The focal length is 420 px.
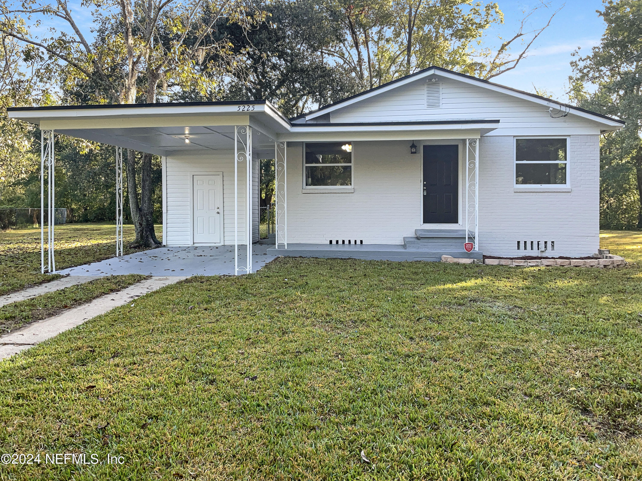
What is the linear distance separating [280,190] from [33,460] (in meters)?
9.23

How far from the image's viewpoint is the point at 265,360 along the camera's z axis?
3.70 meters

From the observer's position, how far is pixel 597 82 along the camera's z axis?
2506 cm

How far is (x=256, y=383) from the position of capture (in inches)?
128

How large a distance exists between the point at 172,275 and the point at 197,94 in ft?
46.5

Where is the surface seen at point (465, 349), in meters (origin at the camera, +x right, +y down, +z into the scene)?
(1.37, 1.03, 3.94)

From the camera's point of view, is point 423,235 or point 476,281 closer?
point 476,281

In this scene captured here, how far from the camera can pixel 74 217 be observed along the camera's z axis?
2972 centimetres

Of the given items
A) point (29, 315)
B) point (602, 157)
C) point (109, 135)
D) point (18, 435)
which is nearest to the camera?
point (18, 435)

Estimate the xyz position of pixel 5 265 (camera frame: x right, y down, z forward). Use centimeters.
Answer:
(-717, 57, 945)

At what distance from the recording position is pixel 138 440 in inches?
99.2

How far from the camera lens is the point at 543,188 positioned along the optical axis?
1052 centimetres

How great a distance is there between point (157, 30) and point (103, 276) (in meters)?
14.3

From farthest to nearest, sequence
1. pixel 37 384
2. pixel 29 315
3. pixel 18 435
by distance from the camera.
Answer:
1. pixel 29 315
2. pixel 37 384
3. pixel 18 435

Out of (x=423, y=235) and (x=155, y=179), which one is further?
(x=155, y=179)

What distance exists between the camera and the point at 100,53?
43.5 feet

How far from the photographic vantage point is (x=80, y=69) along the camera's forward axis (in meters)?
12.9

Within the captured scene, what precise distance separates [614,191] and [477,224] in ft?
56.6

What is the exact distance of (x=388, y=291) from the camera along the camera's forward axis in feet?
20.9

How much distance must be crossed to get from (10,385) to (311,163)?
889 cm

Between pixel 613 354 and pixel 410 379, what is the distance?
2001mm

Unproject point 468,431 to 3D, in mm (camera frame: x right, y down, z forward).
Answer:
(928, 1200, 2615)

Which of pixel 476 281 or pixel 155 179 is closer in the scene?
pixel 476 281
